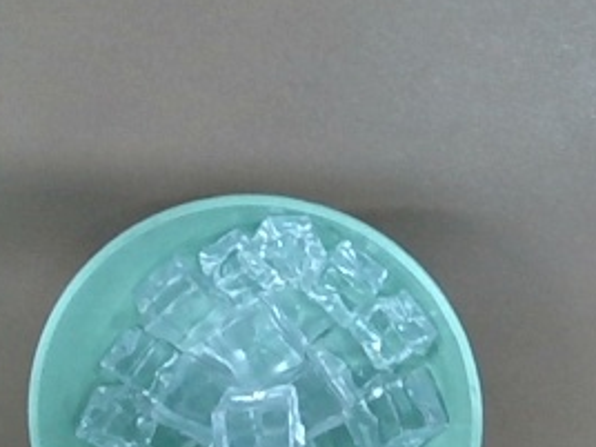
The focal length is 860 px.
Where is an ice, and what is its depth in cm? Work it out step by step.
Position in the image: (259, 439)
Edge pixels: (215, 439), (303, 434)
Size in the image = sqrt((303 - 215)**2 + (439 - 434)**2) = 88 px
Actual size ~ 2.9 cm
Depth = focal length * actual size / size in the image = 860 * 2.9 / 88 = 28.3 cm
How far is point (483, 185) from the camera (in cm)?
29.6
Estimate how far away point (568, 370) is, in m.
0.302
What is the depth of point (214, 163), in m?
0.296
